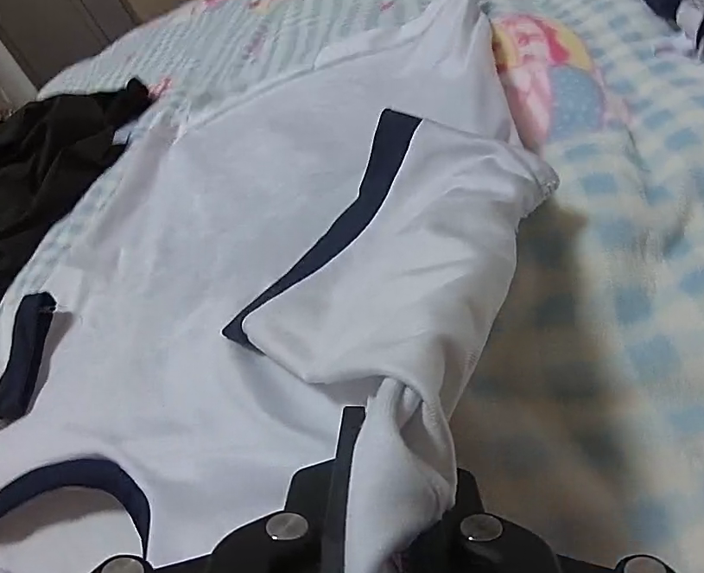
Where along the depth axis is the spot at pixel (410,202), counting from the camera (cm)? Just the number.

18.8

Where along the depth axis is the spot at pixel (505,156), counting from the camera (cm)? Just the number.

18.3

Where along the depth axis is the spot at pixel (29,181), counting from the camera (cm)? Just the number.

54.5

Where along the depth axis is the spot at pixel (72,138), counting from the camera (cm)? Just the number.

55.5

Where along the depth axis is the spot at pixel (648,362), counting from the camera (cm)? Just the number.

15.3

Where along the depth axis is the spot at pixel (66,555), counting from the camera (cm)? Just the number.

17.2

